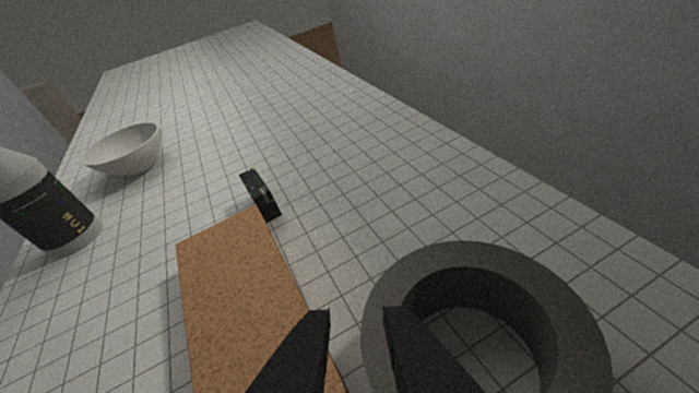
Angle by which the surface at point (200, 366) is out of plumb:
90 deg
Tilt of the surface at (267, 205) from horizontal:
90 deg
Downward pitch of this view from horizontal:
41 deg
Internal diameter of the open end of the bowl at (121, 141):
10.0 centimetres
